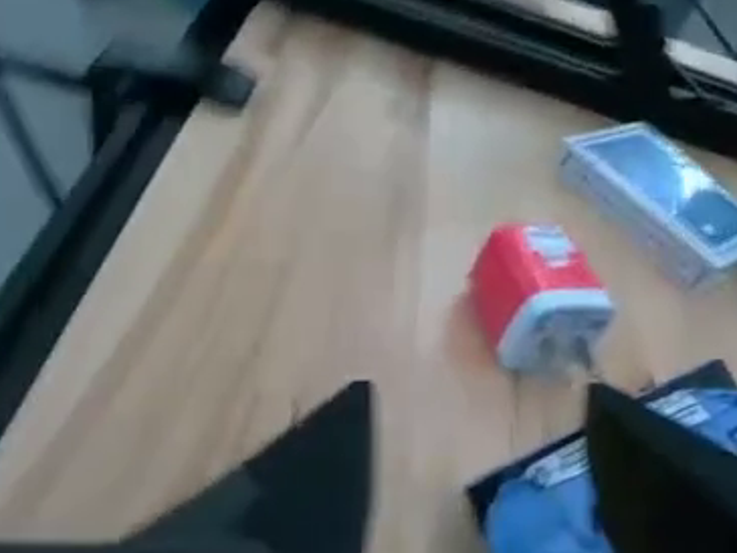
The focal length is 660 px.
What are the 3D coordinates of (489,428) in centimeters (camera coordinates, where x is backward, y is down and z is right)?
(-19.0, 4.5, 3.6)

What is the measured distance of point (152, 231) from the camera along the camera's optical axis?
21.2cm

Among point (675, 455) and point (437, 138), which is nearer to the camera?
point (675, 455)

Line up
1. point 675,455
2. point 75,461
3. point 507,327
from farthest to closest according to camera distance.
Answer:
1. point 507,327
2. point 75,461
3. point 675,455

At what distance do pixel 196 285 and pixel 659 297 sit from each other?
17.9cm

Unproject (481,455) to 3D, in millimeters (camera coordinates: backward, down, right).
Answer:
(-182, 51, 32)

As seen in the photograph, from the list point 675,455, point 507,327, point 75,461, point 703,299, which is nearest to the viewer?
point 675,455

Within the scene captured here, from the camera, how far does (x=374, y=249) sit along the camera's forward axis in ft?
0.767

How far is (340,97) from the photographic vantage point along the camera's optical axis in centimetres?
30.0

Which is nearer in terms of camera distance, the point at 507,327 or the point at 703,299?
the point at 507,327

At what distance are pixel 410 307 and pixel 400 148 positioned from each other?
0.093m

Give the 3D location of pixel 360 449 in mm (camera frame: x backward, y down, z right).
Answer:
(-82, 22, -1)

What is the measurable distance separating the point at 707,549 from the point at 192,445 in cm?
12.7

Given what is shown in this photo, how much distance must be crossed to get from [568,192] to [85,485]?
0.230 meters

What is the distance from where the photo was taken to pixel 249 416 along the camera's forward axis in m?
0.173

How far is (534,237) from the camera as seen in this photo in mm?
207

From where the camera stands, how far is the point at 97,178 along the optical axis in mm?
222

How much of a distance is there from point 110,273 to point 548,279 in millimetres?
129

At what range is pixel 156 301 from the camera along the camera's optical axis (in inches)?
7.58

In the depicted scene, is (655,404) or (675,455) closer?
(675,455)

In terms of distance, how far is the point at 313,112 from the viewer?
0.286 m

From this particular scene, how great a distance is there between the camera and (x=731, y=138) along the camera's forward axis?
0.370m

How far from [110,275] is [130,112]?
0.087 meters
